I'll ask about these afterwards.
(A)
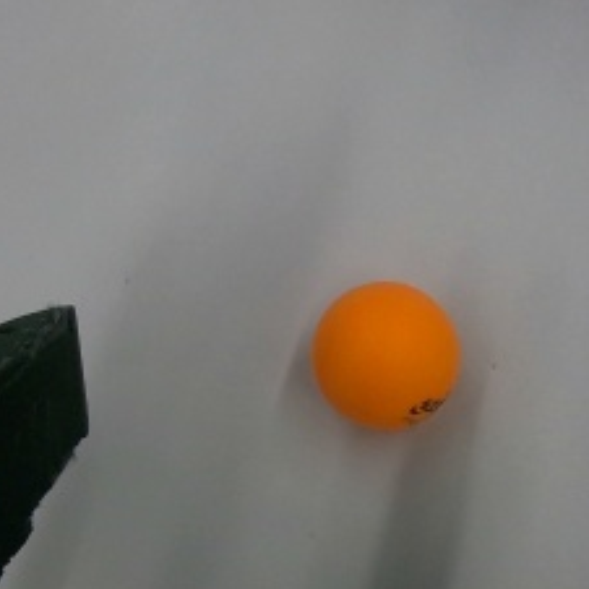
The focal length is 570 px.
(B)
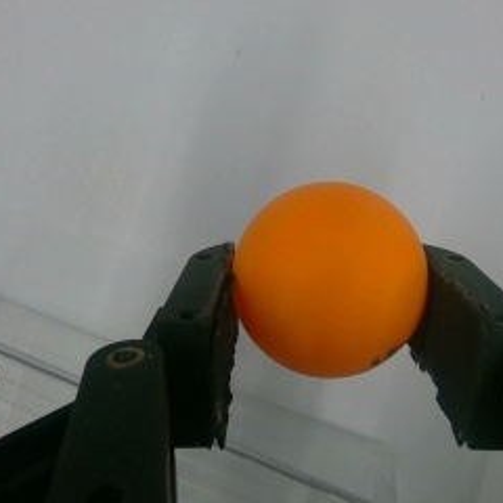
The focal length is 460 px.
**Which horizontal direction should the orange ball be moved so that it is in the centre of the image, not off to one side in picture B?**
Left.

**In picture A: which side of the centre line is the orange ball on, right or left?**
Right.

